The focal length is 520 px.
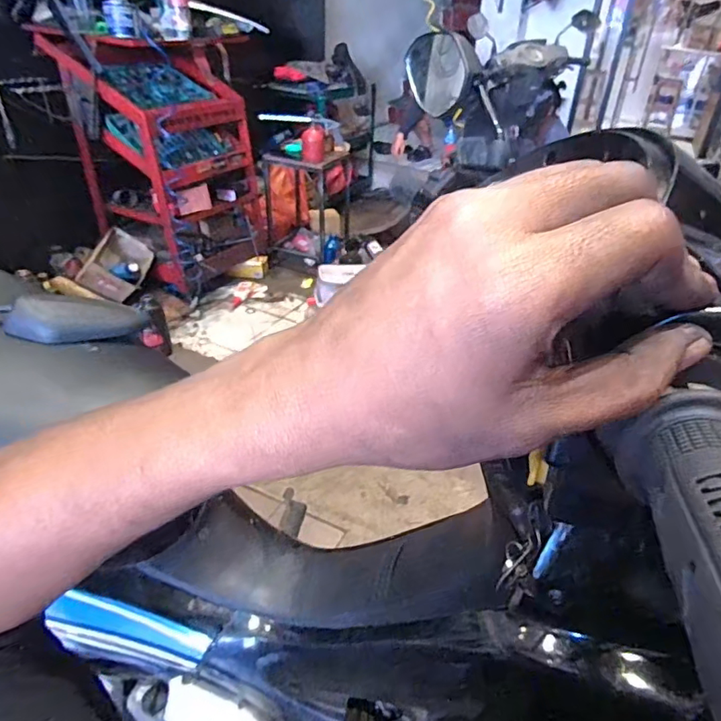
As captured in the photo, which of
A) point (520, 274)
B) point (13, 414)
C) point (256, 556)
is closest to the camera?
point (520, 274)

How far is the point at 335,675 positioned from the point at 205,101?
2.125m

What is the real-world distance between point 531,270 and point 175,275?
2.233 metres

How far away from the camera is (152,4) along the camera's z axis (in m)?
1.808

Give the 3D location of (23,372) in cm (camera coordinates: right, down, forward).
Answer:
(-36.5, 1.1, 61.8)

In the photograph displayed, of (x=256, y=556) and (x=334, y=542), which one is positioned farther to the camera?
(x=334, y=542)

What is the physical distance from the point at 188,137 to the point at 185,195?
0.227 meters

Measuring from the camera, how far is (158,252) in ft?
7.315

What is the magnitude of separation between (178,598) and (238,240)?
201.1 cm

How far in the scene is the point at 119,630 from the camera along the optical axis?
652 millimetres

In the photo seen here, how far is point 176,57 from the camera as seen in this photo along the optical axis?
208.8 centimetres

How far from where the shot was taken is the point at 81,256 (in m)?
2.128

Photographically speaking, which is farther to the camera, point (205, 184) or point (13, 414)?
point (205, 184)

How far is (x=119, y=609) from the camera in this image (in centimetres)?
64.4

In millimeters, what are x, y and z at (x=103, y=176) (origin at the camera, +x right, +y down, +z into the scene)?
(-967, -705, 2082)

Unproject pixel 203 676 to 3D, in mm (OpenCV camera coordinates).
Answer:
(-193, 397, 699)

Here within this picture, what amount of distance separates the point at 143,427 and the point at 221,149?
90.76 inches

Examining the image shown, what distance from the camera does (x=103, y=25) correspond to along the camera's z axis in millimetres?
1767

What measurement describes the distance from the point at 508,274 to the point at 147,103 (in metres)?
2.167

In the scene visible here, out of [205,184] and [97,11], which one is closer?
[97,11]

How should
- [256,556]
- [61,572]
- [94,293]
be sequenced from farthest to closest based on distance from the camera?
[94,293], [256,556], [61,572]

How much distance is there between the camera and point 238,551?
72.1 cm

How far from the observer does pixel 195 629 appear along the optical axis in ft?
2.193
